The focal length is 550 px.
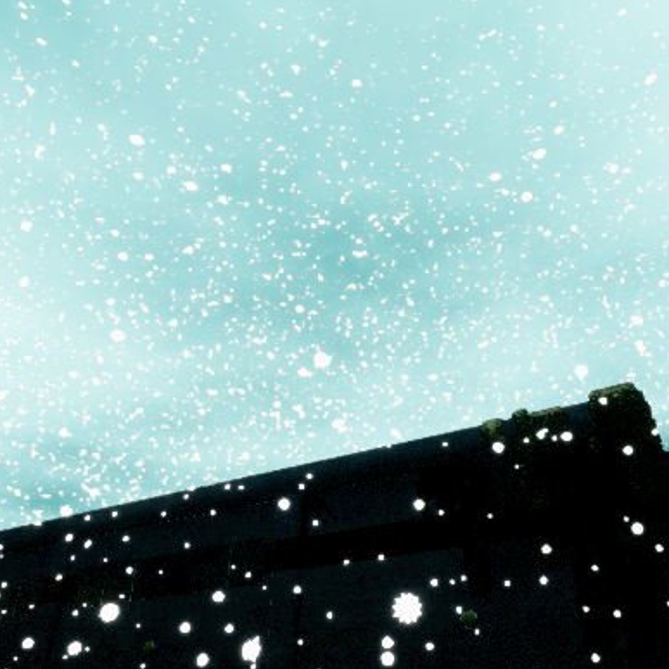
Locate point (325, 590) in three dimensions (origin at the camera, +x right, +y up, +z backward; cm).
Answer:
(-23, -793, -1640)

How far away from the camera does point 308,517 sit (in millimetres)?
18023

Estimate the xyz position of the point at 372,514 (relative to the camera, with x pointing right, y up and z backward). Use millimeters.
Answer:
(1232, -5735, -16858)

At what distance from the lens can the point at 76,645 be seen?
24.3 feet

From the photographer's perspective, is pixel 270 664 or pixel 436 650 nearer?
pixel 436 650

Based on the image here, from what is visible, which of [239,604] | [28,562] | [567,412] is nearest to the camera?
[567,412]

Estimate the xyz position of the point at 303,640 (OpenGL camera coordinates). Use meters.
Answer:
(-0.90, -9.25, -15.97)

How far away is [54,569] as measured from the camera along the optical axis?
2278 cm

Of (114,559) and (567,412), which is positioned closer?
(567,412)

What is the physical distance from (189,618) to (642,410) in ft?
52.0

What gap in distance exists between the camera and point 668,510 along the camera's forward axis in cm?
1230

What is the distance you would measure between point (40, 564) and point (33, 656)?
3734mm

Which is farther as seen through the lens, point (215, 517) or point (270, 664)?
point (215, 517)

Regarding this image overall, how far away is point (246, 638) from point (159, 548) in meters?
5.46

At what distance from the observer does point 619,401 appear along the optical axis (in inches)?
561

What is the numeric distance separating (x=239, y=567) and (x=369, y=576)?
5093 millimetres

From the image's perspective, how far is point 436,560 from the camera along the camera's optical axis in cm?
1506

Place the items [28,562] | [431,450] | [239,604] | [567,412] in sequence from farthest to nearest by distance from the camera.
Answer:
[28,562], [239,604], [431,450], [567,412]

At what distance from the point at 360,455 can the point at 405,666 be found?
636cm

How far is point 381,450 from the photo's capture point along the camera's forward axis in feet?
57.7

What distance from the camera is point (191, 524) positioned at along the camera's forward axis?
2052 cm

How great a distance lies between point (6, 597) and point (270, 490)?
13.8 meters

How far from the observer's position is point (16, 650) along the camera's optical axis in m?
21.9
